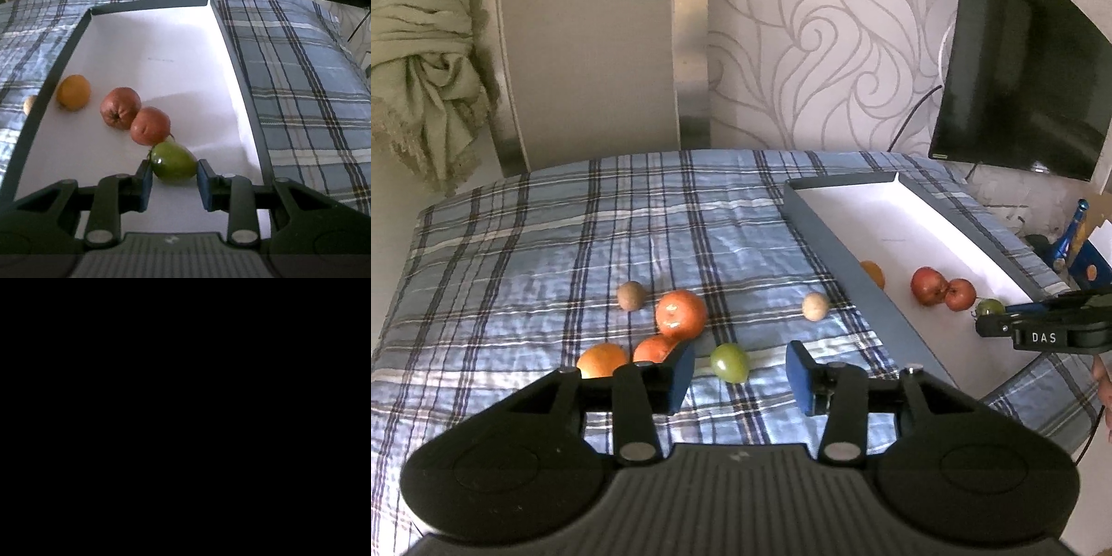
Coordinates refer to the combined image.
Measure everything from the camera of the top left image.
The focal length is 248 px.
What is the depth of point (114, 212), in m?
0.068
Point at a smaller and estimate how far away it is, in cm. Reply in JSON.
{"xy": [150, 125], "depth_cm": 18.1}
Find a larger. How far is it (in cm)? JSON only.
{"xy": [120, 108], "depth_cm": 19.4}
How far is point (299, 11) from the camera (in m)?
0.348
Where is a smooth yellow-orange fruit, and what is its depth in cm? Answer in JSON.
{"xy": [73, 93], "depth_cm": 21.9}
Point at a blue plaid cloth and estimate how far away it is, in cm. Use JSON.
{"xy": [302, 87], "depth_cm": 23.8}
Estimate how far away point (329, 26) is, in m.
0.366
